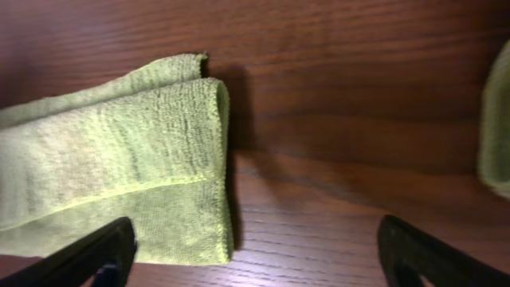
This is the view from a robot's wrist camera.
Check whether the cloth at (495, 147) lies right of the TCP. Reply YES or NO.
YES
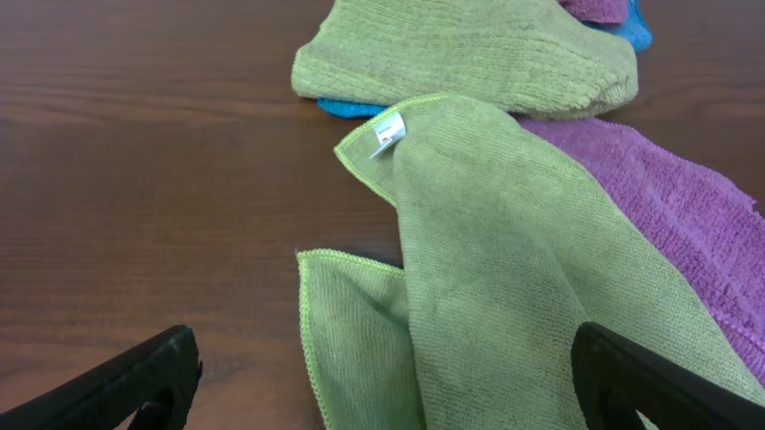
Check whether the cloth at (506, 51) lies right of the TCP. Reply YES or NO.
YES
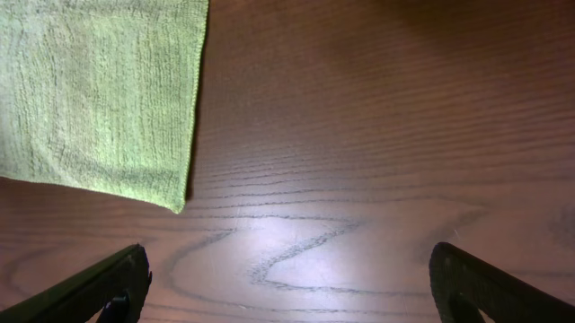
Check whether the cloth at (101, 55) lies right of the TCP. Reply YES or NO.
NO
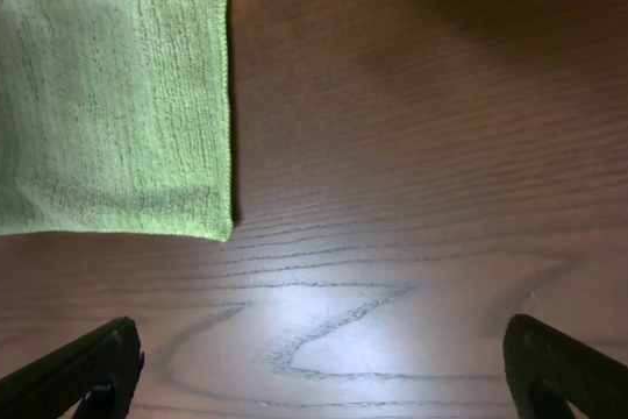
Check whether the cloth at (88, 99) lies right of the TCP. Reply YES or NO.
NO
